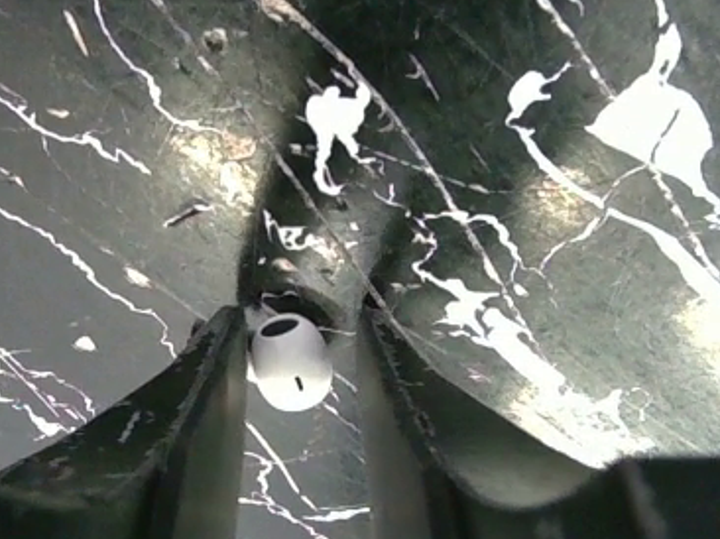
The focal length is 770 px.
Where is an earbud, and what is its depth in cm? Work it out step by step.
Position in the image: (292, 366)
Edge pixels: (291, 313), (291, 410)
Size in the image = 410 - 313 = 97 px
True size ≈ 2.0 cm
Distance = focal length × true size / size in the image = 770 × 2.0 / 97 = 15.9 cm
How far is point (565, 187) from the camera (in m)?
0.12
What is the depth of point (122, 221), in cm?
14.6
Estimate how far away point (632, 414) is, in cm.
15.3
